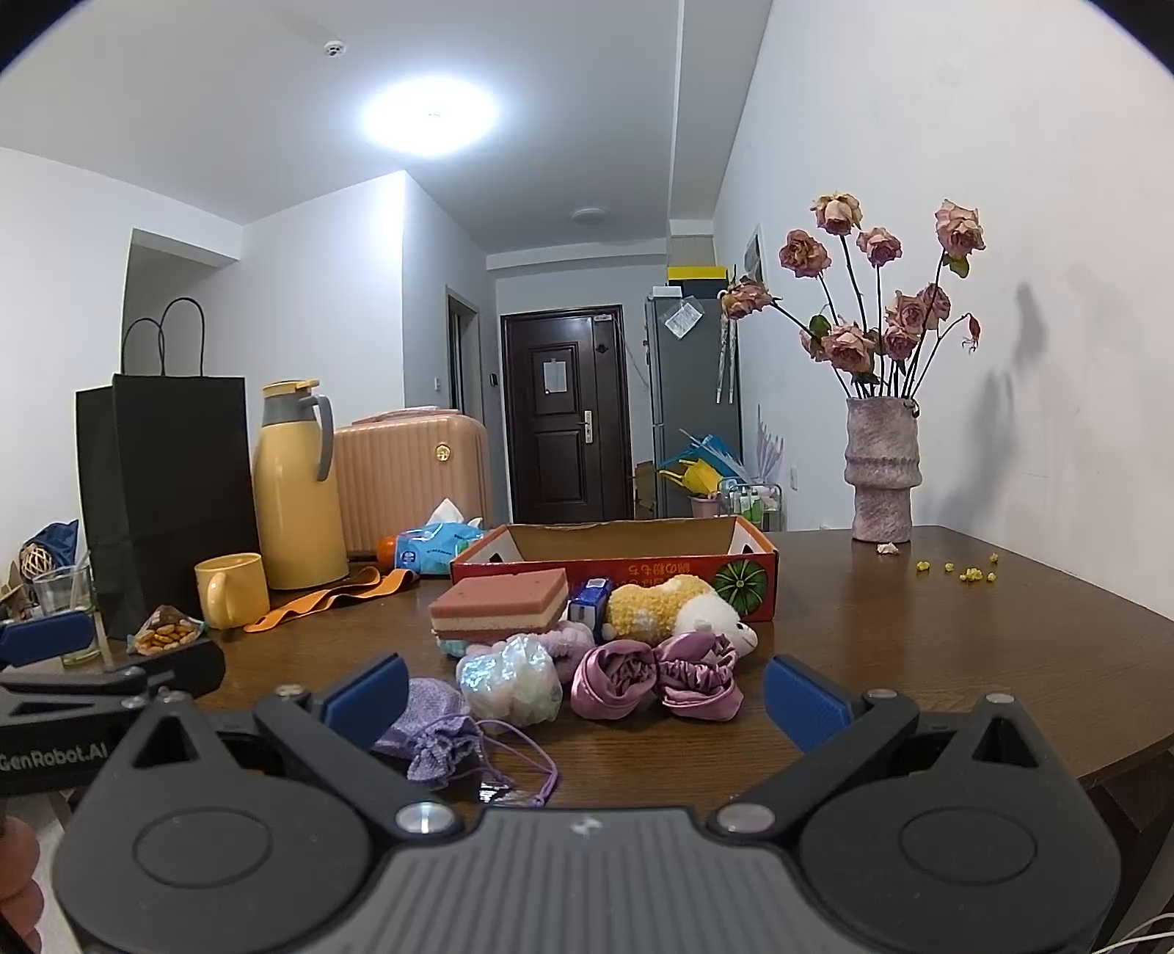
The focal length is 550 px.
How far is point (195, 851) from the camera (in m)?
0.040
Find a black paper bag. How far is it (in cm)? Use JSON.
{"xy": [165, 478], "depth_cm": 52.7}
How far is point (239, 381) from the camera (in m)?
0.670
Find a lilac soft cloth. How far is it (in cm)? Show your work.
Pixel: (687, 671)
Opposite edges: (574, 676), (732, 676)
Span in the image = 732 - 574 = 158 px
Physical span ≈ 10.8 cm
Depth = focal length * physical span / span in the image = 550 * 10.8 / 158 = 37.6 cm
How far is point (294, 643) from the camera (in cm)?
51.6
